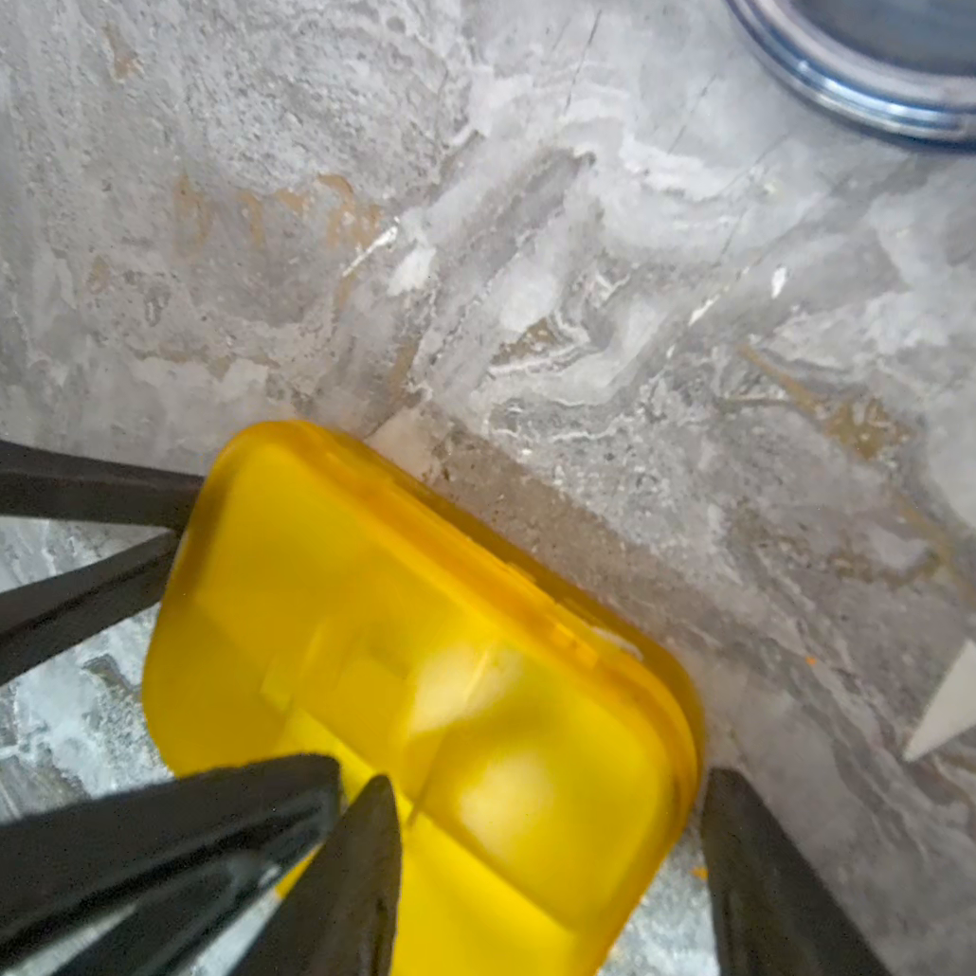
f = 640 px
vertical end effector jog to the yellow pillbox at <439, 677> in wrist frame ... Up by 13 mm
sideways move to the yellow pillbox at <439, 677> ... Left by 20 mm
the yellow pillbox at <439, 677> along-axis offset from the jaw tips ... 13 mm
